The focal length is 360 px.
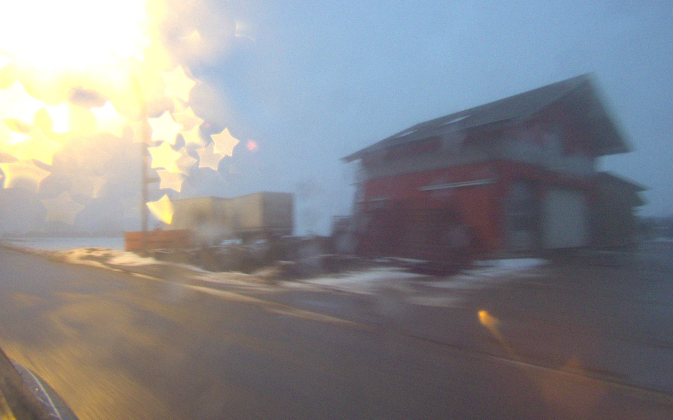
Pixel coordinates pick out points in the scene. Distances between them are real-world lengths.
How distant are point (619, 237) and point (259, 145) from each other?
80.0 ft

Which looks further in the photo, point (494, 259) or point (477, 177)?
point (477, 177)

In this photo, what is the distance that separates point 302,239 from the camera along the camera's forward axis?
17.9m

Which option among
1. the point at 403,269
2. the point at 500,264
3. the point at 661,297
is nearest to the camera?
the point at 661,297

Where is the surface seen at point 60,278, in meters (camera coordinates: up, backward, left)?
(-1.67, -9.03, 6.92)

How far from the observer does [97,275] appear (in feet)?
31.7

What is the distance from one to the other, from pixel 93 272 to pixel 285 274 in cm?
774

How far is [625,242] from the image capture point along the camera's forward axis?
20.6 meters

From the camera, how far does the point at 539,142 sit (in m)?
15.2

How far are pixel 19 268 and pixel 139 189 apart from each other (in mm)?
4131

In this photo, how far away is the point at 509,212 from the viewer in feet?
44.8

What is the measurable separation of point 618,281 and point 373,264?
5.45 metres

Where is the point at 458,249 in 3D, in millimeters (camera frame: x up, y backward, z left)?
(-1010, -9670, -3242)

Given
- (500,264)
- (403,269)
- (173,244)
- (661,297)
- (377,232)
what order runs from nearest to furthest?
1. (661,297)
2. (403,269)
3. (500,264)
4. (377,232)
5. (173,244)

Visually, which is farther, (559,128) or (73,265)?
(559,128)

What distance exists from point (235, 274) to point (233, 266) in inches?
12.8

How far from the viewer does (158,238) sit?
15.7 meters

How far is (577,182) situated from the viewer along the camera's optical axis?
1727 cm

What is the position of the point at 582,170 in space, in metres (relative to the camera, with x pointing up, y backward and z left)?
(1.88, -17.81, -11.94)

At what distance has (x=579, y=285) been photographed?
745cm

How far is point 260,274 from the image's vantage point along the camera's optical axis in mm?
15662

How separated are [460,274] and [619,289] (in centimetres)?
310

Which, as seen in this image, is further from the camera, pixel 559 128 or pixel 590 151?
pixel 590 151
